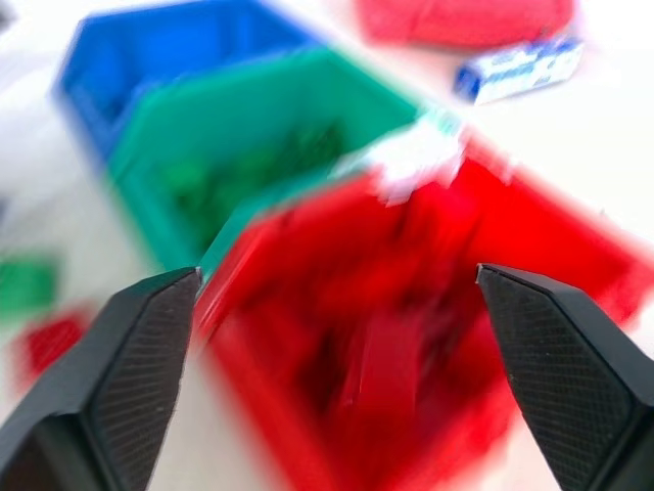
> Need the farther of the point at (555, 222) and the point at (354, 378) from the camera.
The point at (555, 222)
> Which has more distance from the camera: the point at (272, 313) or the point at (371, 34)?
The point at (371, 34)
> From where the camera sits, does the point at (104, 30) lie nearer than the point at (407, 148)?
No
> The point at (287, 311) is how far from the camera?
About 17.9 cm
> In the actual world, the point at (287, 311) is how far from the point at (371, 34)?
About 39.0 cm
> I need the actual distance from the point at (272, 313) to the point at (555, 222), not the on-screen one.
About 13.7 cm
